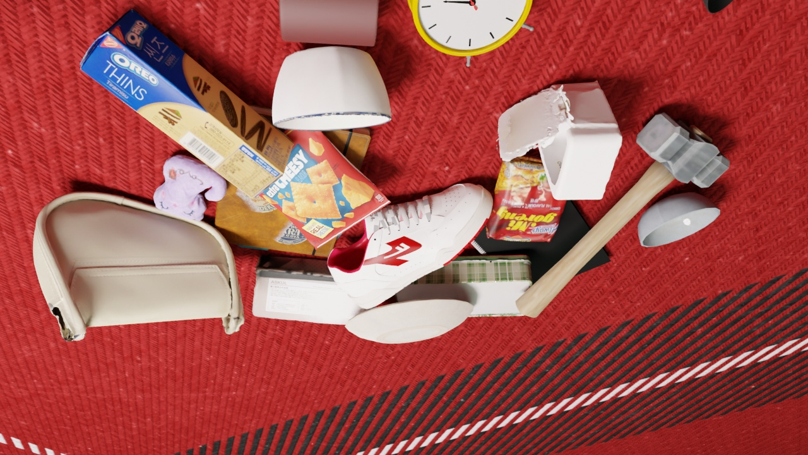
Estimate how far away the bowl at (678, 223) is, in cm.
78.6
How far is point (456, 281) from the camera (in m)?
0.849
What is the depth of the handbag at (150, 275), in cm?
73.4
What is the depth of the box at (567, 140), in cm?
63.3
